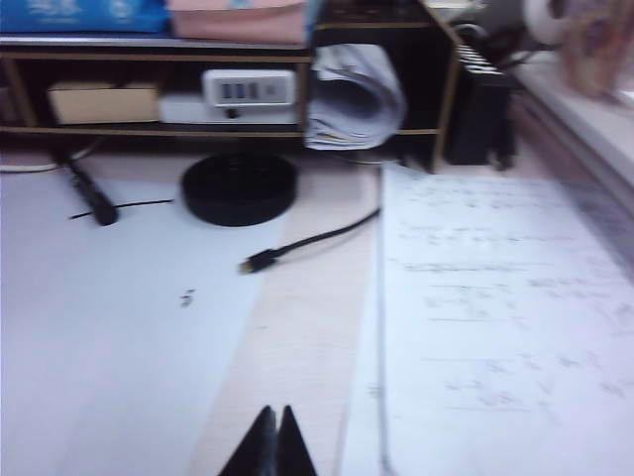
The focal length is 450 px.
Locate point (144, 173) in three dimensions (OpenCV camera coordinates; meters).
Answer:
(-0.171, -0.061, 0.432)

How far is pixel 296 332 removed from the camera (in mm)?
274

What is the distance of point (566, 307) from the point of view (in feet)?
0.96

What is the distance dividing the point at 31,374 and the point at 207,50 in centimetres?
26.8

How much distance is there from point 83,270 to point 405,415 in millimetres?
237

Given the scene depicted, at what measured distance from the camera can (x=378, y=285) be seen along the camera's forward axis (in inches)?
12.15

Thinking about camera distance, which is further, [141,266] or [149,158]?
[149,158]

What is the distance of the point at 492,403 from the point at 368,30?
0.37 meters

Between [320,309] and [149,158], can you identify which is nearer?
[320,309]

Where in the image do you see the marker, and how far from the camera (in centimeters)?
[86,193], 38.3 centimeters

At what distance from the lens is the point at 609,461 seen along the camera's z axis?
0.21 metres

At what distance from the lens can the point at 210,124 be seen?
0.42 metres

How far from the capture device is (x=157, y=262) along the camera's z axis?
0.33 m

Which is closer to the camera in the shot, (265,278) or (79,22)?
(265,278)

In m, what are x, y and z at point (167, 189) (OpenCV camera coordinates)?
(-0.140, -0.042, 0.407)

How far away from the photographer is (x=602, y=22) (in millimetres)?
405

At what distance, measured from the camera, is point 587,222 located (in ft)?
1.23

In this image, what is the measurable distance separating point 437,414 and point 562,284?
14.7cm
